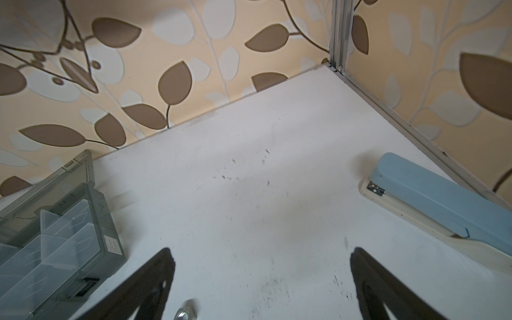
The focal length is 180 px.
From fingertips to the blue stapler at x=432, y=199, what's the distance in cm?
20.9 cm
